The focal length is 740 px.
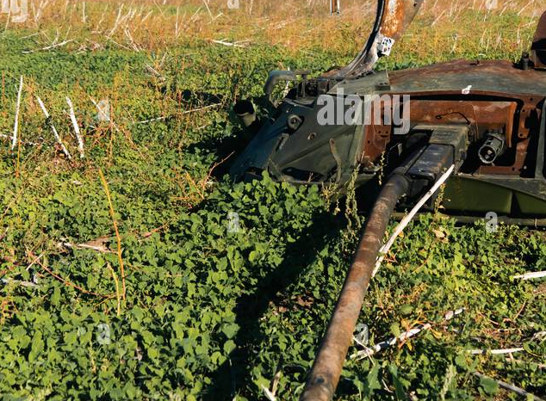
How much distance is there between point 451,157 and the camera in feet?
17.6

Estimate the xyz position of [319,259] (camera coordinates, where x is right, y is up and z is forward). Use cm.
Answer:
(34, -42, 540)

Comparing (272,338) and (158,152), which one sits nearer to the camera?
(272,338)

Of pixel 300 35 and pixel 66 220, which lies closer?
pixel 66 220

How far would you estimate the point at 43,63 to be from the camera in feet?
48.5

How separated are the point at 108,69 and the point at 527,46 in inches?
348

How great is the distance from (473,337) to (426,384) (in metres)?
0.70

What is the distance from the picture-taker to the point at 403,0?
7.56m

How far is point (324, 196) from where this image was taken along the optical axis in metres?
6.09

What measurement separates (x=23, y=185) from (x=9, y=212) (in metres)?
0.85

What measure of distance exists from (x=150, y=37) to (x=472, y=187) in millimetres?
12447

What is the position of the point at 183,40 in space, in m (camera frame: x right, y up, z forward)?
(-2.06, 3.70, 17.36)

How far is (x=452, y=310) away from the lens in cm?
491

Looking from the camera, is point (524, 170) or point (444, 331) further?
point (524, 170)

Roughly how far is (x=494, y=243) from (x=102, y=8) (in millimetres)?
20871

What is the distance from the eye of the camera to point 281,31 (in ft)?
62.2

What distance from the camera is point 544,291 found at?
523cm

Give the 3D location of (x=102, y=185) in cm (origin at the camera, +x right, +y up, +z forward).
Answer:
(-171, 16, 780)

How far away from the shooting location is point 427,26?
18954mm

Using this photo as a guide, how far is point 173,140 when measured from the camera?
924 centimetres

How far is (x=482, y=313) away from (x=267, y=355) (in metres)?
1.55

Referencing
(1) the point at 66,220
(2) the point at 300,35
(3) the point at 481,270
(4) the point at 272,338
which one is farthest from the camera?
(2) the point at 300,35

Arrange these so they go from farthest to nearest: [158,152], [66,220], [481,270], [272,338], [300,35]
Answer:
[300,35], [158,152], [66,220], [481,270], [272,338]
